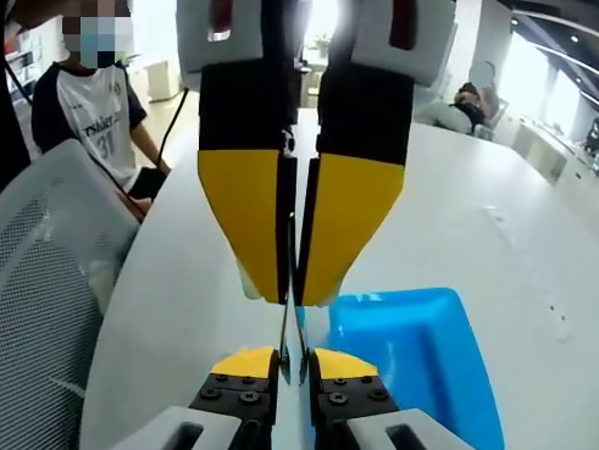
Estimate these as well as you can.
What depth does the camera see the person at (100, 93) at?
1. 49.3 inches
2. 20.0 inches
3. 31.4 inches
2.

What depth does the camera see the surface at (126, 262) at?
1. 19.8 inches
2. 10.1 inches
2.

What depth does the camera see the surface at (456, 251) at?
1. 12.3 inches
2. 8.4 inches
1.

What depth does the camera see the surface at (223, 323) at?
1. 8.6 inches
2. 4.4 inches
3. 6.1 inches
1.

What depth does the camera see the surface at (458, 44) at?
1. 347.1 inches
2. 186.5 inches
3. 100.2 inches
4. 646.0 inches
3.

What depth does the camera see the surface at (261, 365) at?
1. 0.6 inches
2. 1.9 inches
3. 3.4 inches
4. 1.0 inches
3.

